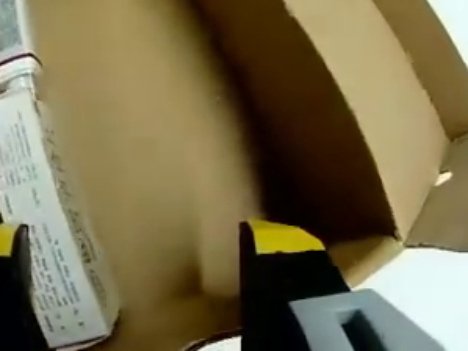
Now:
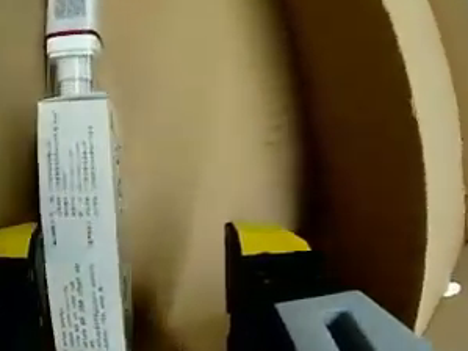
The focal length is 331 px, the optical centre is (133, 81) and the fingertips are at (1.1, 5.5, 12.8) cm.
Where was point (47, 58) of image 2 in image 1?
out of view
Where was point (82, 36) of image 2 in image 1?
[21, 59]
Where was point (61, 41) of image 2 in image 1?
[6, 67]
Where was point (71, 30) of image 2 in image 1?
[12, 57]
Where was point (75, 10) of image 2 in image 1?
[13, 41]
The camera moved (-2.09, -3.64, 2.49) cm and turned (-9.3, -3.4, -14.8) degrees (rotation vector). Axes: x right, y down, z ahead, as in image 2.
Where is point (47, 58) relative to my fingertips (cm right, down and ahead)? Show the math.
Match in image 1: out of view, so can't triangulate
Depth by eye ~ 17.1 cm
Right of the camera = (x - centre x) * depth / focal length = (47 - 133) * 17.1 / 331 = -4.4 cm
Down from the camera = (y - centre y) * depth / focal length = (58 - 81) * 17.1 / 331 = -1.2 cm
Offset = (right, down, depth) - fingertips = (-4.4, -1.2, 17.1) - (1.1, 5.5, 12.8) = (-5.5, -6.7, 4.3) cm
If I closed now, would that point be between the fingertips? no
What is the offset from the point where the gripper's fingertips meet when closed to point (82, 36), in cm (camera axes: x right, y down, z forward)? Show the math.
Match in image 1: (21, 59)
Lens distortion: small
With the camera's turn undone = (21, 59) rotated by (9.3, 3.4, 14.8) degrees = (56, -21)
Disparity in y = -21 - 36 = -57 px
Pixels from centre = -21 - 81 = -102 px
Depth = (focal length * move down - pixels from centre * move ahead) / disparity = (331 * (-3.64) - (-102) * 2.49) / (-57) = (-1204.84 - (-253.98)) / (-57) = -950.86 / (-57) = 16.7 cm
Right of the camera = (x - centre x) * depth / focal length = (82 - 133) * 16.7 / 331 = -2.6 cm
Down from the camera = (y - centre y) * depth / focal length = (36 - 81) * 16.7 / 331 = -2.3 cm
Offset = (right, down, depth) - fingertips = (-2.6, -2.3, 16.7) - (1.1, 5.5, 12.8) = (-3.7, -7.8, 3.9) cm
If I closed now, would that point be between the fingertips? no
